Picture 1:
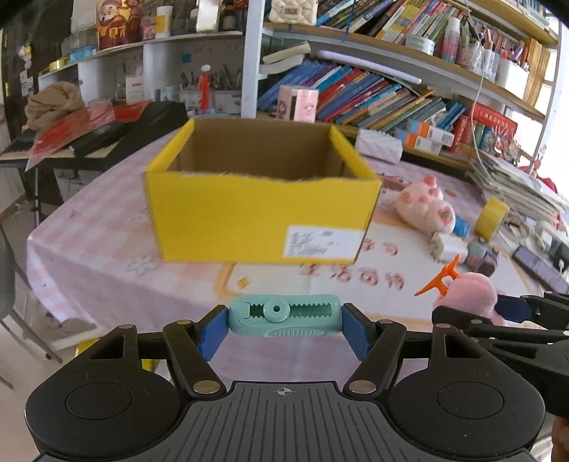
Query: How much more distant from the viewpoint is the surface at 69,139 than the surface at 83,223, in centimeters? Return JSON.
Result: {"value_cm": 21.5}
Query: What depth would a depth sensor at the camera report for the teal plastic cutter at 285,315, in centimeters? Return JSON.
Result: {"value_cm": 13.3}
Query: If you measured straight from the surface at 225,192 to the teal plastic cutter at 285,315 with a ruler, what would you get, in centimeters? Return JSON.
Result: {"value_cm": 15.0}
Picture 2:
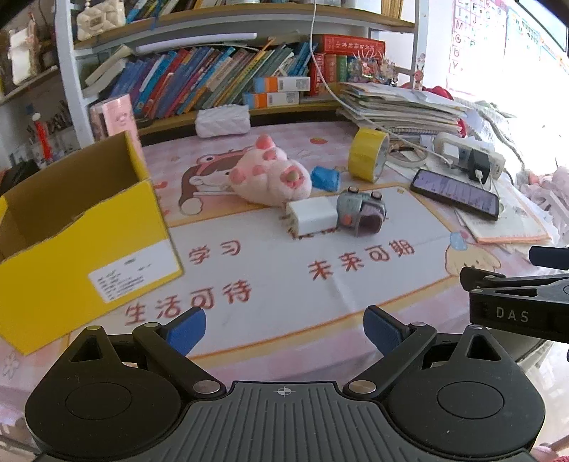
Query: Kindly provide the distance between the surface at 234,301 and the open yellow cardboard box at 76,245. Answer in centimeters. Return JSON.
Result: {"value_cm": 15.4}
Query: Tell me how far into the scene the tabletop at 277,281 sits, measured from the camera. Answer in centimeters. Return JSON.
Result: {"value_cm": 26.1}
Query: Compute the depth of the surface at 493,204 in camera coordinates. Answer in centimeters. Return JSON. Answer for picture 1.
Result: {"value_cm": 37.7}
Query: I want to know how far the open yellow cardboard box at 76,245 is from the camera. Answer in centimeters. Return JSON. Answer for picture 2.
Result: {"value_cm": 16.9}
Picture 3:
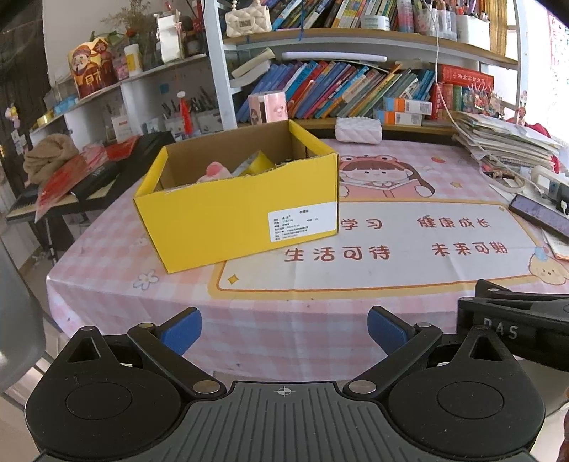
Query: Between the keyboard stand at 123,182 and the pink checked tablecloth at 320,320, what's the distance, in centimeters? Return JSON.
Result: {"value_cm": 63.4}
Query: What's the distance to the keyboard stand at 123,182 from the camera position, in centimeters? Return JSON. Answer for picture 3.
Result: {"value_cm": 60.5}
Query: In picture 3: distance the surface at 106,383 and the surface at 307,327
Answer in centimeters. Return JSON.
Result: {"value_cm": 23.7}
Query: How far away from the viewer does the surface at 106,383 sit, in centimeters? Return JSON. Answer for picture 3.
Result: {"value_cm": 5.2}
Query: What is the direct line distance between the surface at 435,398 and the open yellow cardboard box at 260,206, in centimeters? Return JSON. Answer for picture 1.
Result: {"value_cm": 23.0}
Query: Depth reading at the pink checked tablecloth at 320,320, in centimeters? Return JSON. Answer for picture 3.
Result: {"value_cm": 26.4}
